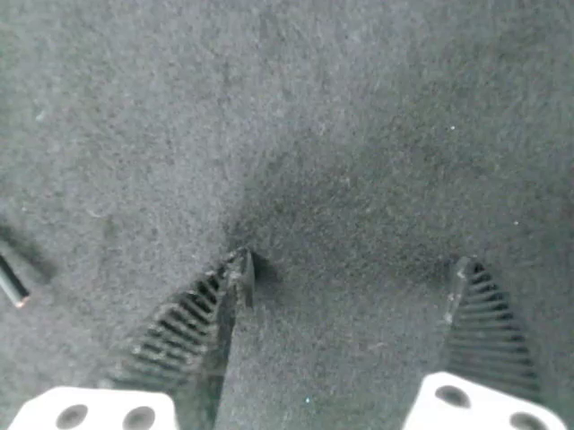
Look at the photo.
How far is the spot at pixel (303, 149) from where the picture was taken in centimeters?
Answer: In this image, the depth of the spot at pixel (303, 149) is roughly 10.5 cm.
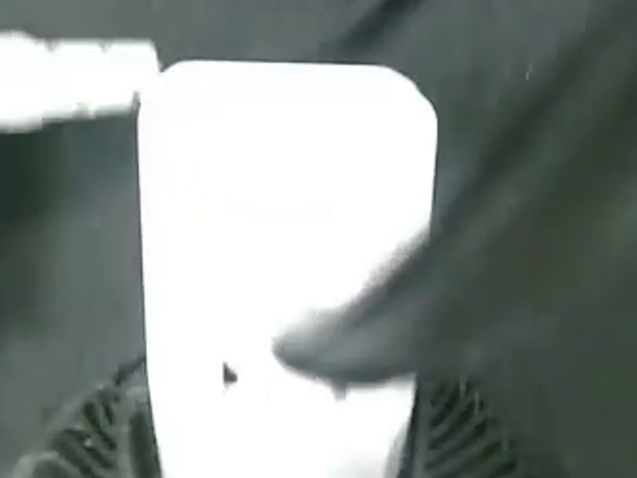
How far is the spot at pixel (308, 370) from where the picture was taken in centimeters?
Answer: In this image, the depth of the spot at pixel (308, 370) is roughly 10.6 cm.
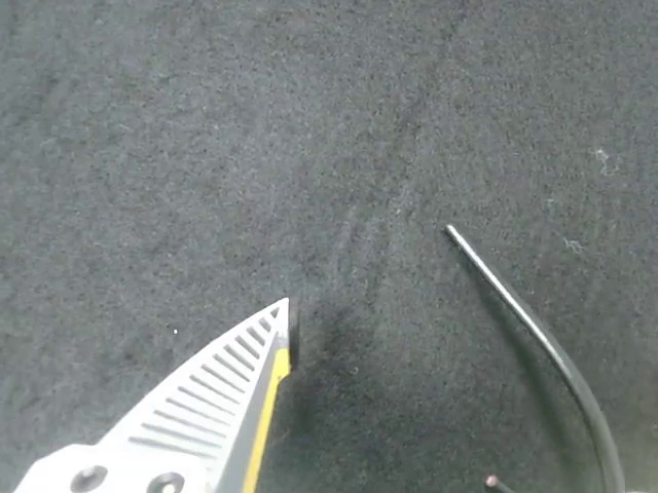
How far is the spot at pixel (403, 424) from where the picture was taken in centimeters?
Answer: In this image, the depth of the spot at pixel (403, 424) is roughly 14.3 cm.
